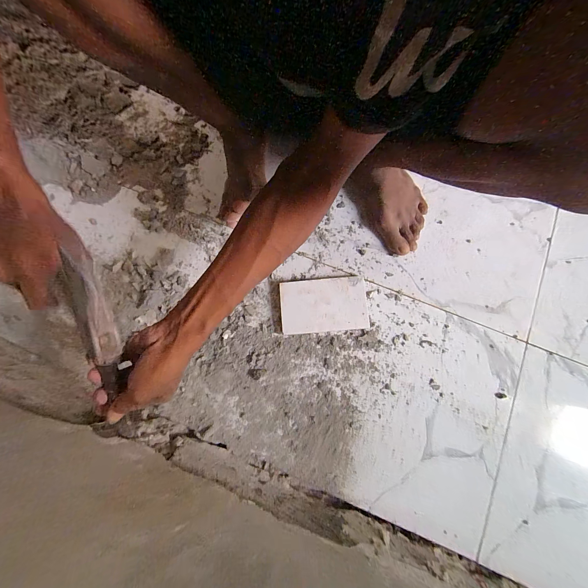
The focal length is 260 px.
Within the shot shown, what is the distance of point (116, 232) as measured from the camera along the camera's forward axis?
47.1 cm

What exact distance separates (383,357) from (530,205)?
1.291 feet

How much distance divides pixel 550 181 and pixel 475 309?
0.279 metres

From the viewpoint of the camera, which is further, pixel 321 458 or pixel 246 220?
pixel 321 458

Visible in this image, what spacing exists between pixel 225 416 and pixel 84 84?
70.6cm

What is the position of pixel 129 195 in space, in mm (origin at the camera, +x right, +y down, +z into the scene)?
(-314, -187, 488)

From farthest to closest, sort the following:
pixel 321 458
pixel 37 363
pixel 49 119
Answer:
pixel 49 119
pixel 37 363
pixel 321 458

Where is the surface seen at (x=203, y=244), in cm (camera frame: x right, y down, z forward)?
(-16.5, -9.0, 46.8)

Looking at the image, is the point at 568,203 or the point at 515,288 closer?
the point at 568,203

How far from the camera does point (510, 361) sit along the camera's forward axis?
0.412 metres

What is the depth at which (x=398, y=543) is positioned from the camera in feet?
1.083

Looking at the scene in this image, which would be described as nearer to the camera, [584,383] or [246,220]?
[246,220]

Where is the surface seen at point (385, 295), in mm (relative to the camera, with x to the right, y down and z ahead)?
(158, 3, 442)

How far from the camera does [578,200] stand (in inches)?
7.03

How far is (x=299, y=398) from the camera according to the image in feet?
1.348

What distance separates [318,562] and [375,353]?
0.262 metres

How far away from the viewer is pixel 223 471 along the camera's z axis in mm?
347

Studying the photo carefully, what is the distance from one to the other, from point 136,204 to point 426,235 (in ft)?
1.760

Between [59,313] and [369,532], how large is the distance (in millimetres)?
584

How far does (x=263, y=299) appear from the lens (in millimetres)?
444

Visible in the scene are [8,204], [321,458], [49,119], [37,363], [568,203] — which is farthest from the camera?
[49,119]

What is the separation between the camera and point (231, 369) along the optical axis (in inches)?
16.48

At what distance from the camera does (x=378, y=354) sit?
0.422m
